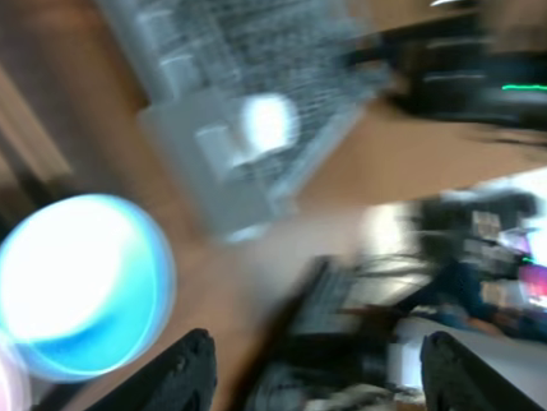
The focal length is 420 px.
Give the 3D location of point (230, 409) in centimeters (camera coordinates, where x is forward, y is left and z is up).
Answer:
(43.6, 4.4, -21.2)

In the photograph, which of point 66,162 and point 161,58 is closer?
point 66,162

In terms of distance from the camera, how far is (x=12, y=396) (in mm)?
249

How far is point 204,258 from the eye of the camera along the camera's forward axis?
450 mm

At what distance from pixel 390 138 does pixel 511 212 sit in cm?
244.3

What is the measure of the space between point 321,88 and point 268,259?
31.4 cm

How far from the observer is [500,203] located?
291.7 centimetres

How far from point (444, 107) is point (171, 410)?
0.825 feet

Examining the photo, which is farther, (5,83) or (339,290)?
(339,290)

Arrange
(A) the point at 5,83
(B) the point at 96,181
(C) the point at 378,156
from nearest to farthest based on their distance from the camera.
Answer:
1. (A) the point at 5,83
2. (B) the point at 96,181
3. (C) the point at 378,156

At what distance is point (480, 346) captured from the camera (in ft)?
1.266

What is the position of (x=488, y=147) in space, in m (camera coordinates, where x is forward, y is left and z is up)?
(0.822, -0.451, 0.122)

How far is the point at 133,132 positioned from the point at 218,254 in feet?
0.511

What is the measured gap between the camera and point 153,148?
1.390 feet

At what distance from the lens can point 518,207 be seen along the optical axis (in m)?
2.860

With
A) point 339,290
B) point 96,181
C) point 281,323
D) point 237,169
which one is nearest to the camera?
point 96,181

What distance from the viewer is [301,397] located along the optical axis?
50.4 cm

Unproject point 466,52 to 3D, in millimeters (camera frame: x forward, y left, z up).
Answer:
(249, -122, 96)

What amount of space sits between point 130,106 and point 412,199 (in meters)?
0.713

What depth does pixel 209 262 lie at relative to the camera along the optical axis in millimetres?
455

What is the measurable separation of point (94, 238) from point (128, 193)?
0.065 m

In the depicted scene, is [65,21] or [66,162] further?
[65,21]

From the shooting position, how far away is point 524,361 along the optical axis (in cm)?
35.9
